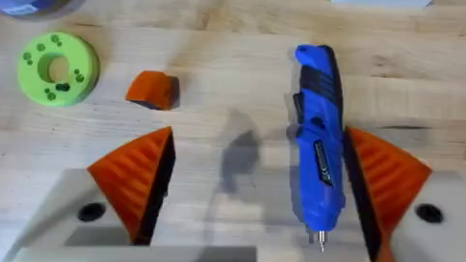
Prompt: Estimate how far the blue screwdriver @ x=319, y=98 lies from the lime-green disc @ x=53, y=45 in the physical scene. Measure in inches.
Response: 12.4in

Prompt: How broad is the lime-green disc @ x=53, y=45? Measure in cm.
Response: 9.0cm

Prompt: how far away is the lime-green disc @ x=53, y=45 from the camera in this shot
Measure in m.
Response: 0.413m

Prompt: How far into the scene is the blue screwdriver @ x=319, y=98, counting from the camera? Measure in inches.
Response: 15.0in

